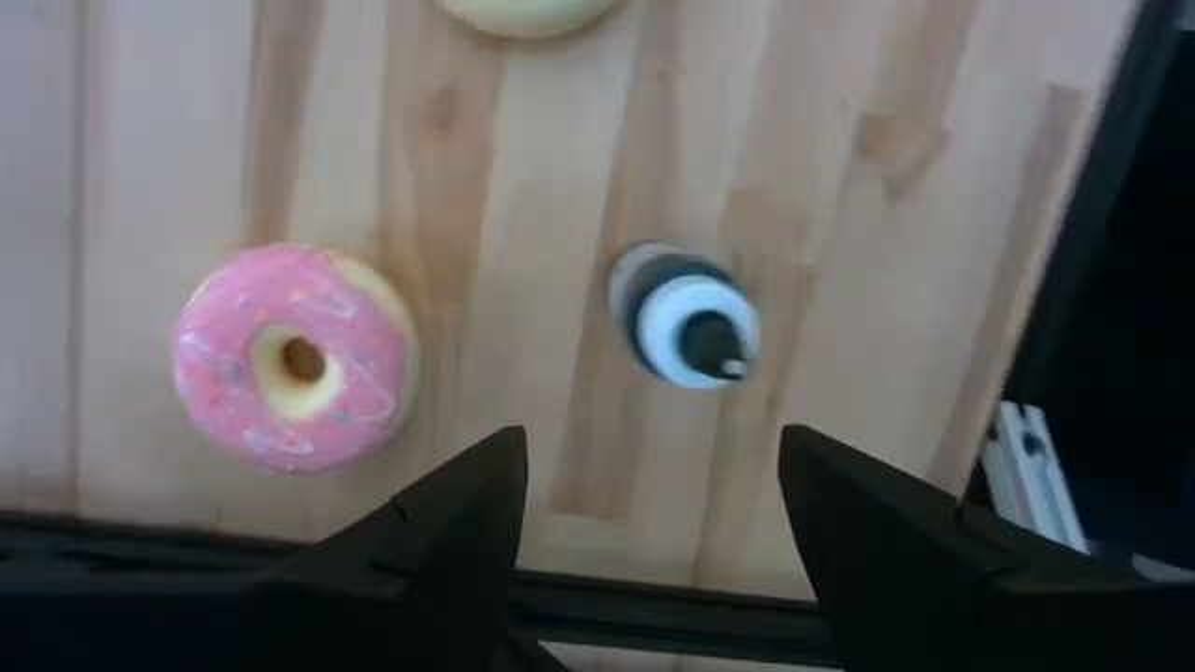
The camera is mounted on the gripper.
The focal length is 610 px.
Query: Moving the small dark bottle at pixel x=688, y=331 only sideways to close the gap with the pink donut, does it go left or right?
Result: left
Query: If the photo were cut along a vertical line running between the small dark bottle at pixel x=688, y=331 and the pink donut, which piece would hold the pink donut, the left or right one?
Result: left
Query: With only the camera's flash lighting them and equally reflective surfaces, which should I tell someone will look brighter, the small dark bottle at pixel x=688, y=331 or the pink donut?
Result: the small dark bottle
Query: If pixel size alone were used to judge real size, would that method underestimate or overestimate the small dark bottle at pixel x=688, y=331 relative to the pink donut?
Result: overestimate
